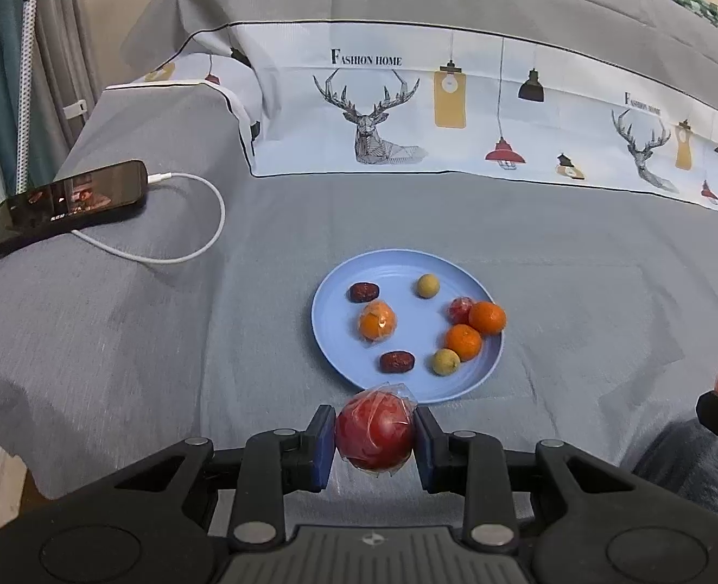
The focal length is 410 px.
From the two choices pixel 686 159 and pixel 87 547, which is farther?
pixel 686 159

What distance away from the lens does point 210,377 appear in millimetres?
368

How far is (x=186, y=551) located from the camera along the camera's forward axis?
1.97 inches

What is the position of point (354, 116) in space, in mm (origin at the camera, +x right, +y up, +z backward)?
(-11, 312, -670)

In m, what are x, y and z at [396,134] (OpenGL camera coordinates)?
(0.064, 0.279, -0.675)

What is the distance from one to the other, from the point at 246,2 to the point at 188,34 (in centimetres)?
12.7

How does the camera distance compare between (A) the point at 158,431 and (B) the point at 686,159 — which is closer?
(A) the point at 158,431

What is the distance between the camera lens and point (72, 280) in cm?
24.5

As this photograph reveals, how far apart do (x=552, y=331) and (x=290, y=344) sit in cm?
29.5

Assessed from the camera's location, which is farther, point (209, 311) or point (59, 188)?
point (209, 311)

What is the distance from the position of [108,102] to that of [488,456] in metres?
0.59

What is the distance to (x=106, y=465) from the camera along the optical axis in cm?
19.5

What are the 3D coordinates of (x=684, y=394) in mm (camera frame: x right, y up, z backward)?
(395, -119, -360)

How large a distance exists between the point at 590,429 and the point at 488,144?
1.757 ft

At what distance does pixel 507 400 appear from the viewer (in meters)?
0.37

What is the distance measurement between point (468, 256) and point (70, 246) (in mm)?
447

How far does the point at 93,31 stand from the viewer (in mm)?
683

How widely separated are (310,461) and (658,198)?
88.5 centimetres

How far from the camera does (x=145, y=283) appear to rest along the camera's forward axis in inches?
11.16

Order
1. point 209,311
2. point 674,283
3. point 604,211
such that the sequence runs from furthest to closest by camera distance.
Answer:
point 604,211
point 674,283
point 209,311

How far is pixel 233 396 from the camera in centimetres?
36.0

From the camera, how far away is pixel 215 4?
54.2cm

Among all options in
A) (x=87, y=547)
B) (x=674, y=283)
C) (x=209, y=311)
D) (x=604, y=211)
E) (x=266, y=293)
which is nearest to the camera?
(x=87, y=547)
